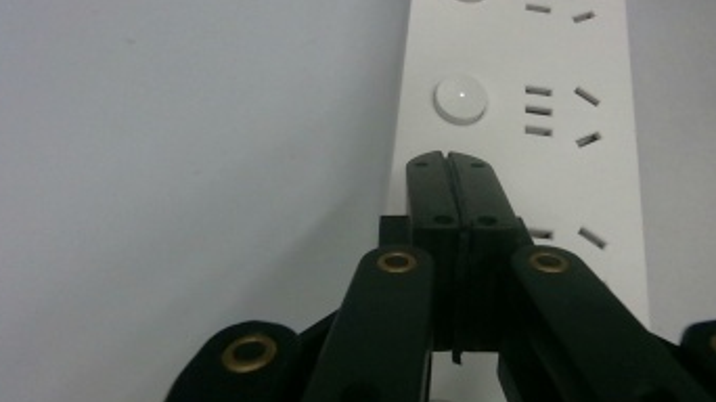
Input: If the camera stays put, does the power strip need to go right or left to end up horizontally centred?
A. left
B. right
Output: A
Input: Toward the power strip near (516, 88), how far does the round button near (459, 93) need to go in each camera direction: left/right, up/down, forward/back? [millimetres]
Output: Right: 17mm, up: 2mm and forward: 4mm.
